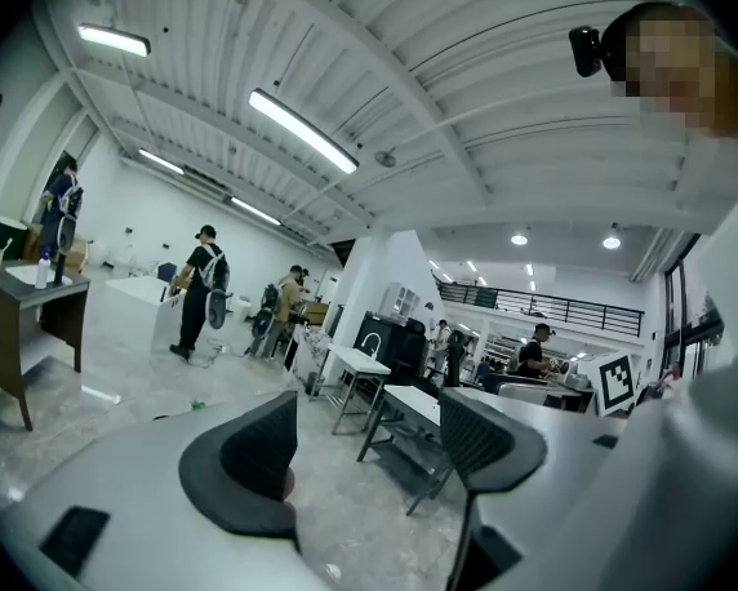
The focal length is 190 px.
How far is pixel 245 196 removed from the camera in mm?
3784

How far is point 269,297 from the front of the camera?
9.057ft

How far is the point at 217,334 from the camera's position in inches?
119.66

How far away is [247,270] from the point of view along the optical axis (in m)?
4.80

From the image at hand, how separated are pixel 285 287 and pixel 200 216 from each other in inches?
144.79

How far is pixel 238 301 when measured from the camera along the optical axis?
471.3 centimetres

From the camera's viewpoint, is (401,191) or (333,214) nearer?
(401,191)

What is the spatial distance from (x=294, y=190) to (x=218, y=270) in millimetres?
2061

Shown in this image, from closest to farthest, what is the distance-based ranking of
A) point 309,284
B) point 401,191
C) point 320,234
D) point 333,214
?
point 401,191 < point 333,214 < point 320,234 < point 309,284

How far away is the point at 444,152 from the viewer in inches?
53.09

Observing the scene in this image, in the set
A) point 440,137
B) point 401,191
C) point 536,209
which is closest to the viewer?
point 440,137

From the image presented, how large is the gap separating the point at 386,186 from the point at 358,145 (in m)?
0.69

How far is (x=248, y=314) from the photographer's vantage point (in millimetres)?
5034

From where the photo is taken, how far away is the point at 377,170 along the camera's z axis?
2.13 metres

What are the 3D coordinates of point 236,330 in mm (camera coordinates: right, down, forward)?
(-2848, 761, 3736)

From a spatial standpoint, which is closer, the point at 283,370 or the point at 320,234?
the point at 283,370

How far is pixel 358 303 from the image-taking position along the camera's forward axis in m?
2.75

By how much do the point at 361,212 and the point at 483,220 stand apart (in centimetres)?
188.7

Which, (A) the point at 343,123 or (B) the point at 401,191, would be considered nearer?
(A) the point at 343,123

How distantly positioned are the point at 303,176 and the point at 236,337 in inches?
123.83

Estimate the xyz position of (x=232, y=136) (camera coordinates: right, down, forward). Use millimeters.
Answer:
(-1725, -2016, 1778)

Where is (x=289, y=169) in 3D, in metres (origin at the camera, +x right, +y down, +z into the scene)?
(-1.088, -1.723, 2.315)

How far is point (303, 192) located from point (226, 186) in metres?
2.29
